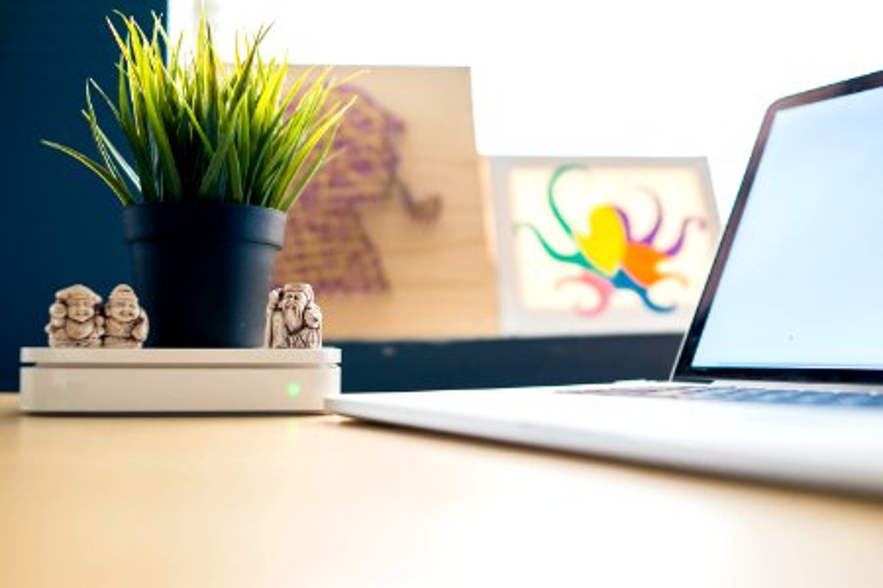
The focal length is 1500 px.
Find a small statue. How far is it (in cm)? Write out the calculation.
Location: (293, 318)
Edges: (291, 285), (295, 347)
Span in pixels = √((295 - 291)² + (347 - 285)²) = 62 px
Actual span ≈ 3.7 cm
Distance from the camera = focal length · actual span / span in pixels = 1500 · 3.7 / 62 = 89.5 cm
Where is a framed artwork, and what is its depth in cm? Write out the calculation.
Location: (397, 212)
Edges: (391, 338), (407, 67)
Span in pixels = √((407 - 391)² + (338 - 67)²) = 271 px
Actual span ≈ 23.1 cm
Distance from the camera = focal length · actual span / span in pixels = 1500 · 23.1 / 271 = 127.9 cm
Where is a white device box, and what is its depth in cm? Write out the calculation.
Location: (177, 379)
Edges: (24, 383), (338, 379)
Span in pixels = √((338 - 24)² + (383 - 379)²) = 314 px
Actual span ≈ 17.4 cm
Distance from the camera = focal length · actual span / span in pixels = 1500 · 17.4 / 314 = 83.1 cm
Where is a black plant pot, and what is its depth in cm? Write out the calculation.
Location: (203, 271)
Edges: (159, 204), (254, 345)
Span in pixels = √((254 - 159)² + (345 - 204)²) = 170 px
Actual span ≈ 9.9 cm
Distance from the camera = focal length · actual span / span in pixels = 1500 · 9.9 / 170 = 87.4 cm
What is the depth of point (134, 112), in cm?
91.7
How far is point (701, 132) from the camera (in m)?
1.381
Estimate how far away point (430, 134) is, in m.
1.295
